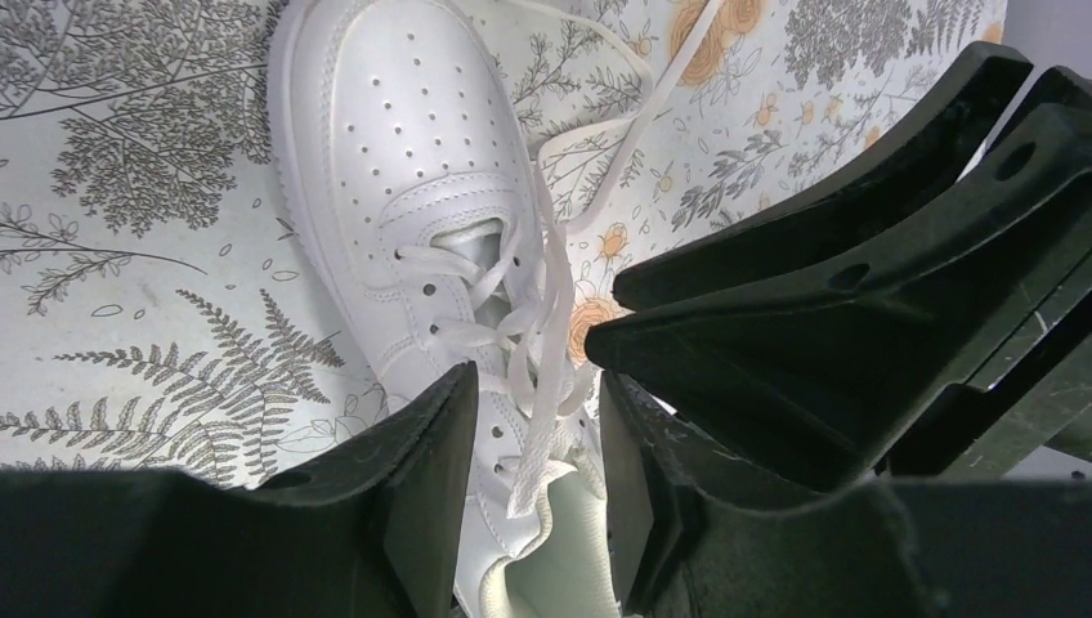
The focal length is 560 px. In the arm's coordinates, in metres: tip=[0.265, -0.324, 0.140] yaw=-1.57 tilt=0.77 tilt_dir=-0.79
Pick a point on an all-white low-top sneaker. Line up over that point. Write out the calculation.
All-white low-top sneaker: at (411, 183)
Where the gripper would land: (466, 331)
Offset right in the picture ≈ -0.007 m
Offset up in the picture ≈ 0.046 m
Picture right, in the arm's axes = (cos(yaw), sin(yaw)) = (cos(-1.57), sin(-1.57)) = (0.001, -1.000)
Picture up, in the arm's axes = (-sin(yaw), cos(yaw)) = (1.000, 0.001)
Move = offset right * picture right + offset up * picture up = -0.007 * (0.001, -1.000) + 0.046 * (1.000, 0.001) = (0.046, 0.007) m
Target = tip + move = (0.265, -0.324) + (0.046, 0.007) = (0.311, -0.317) m
Length of the move = sqrt(0.046^2 + 0.007^2) = 0.047 m
Lined up before the move (within 0.02 m)? 0.047 >= 0.02, so no
